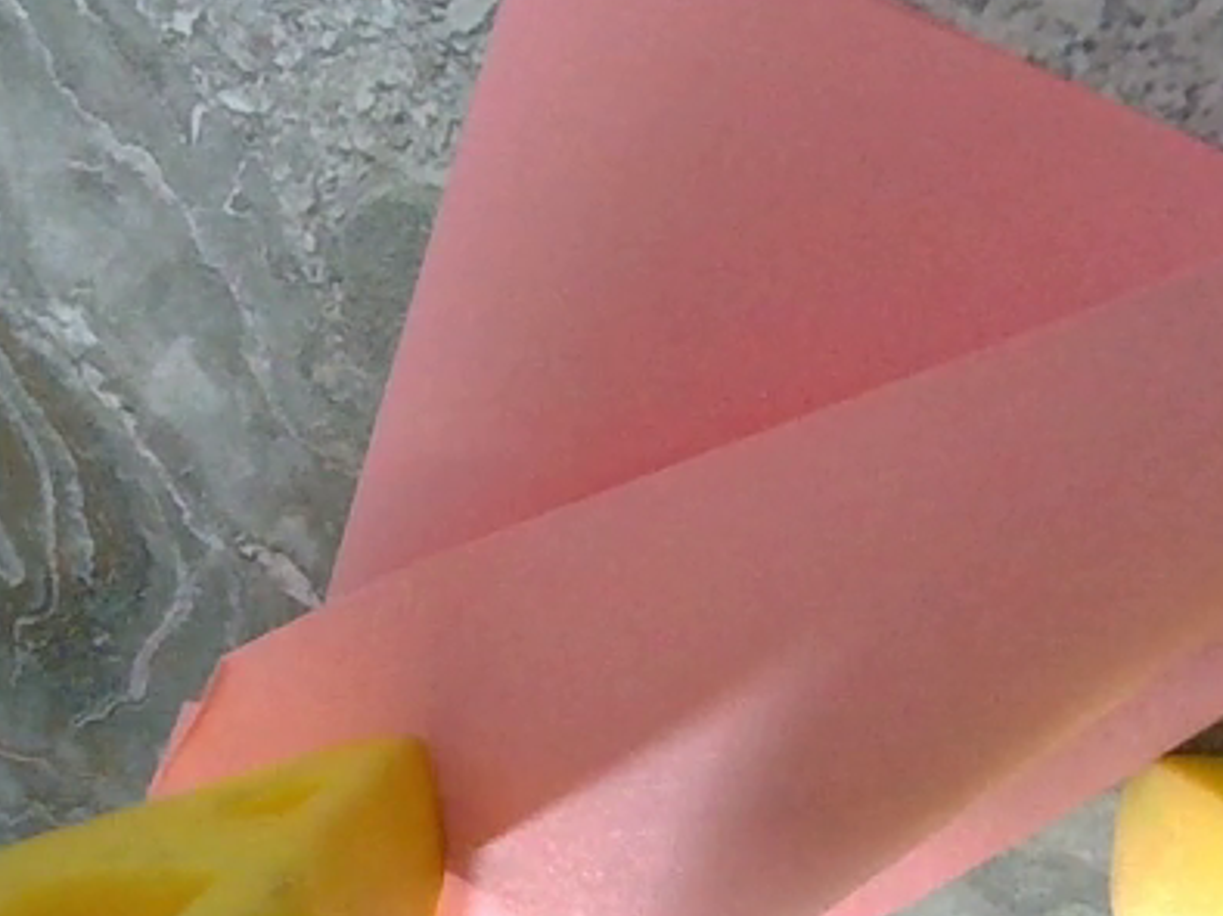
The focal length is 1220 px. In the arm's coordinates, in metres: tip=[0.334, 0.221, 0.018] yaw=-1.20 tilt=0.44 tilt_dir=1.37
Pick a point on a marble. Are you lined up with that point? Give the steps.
Marble: at (79, 206)
Spot straight below the gripper: (809, 789)
Error right in the picture ~ -0.075 m
Error up in the picture ~ 0.043 m
Picture right, in the arm's axes = (cos(yaw), sin(yaw)) = (cos(-1.20), sin(-1.20)) = (0.362, -0.932)
Picture up, in the arm's axes = (-sin(yaw), cos(yaw)) = (0.932, 0.362)
Move = error right * picture right + error up * picture up = -0.075 * (0.362, -0.932) + 0.043 * (0.932, 0.362) = (0.013, 0.085) m
New position = tip + move = (0.334, 0.221) + (0.013, 0.085) = (0.347, 0.306) m
Length of the move = sqrt(0.013**2 + 0.085**2) = 0.086 m
Lined up (within 0.02 m)? 0.086 >= 0.02, so no
